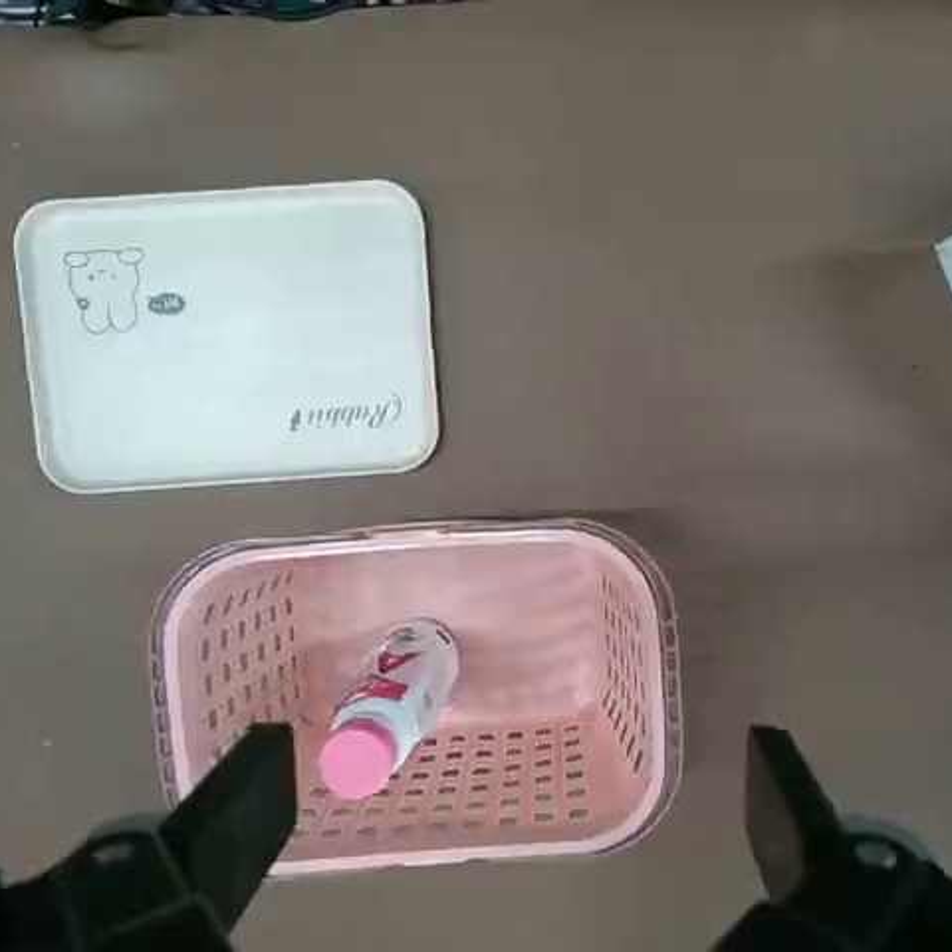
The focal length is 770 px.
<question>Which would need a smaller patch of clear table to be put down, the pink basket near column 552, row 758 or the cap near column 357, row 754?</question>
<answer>The cap.</answer>
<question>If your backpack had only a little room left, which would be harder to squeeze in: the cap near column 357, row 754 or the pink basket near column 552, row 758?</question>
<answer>The pink basket.</answer>
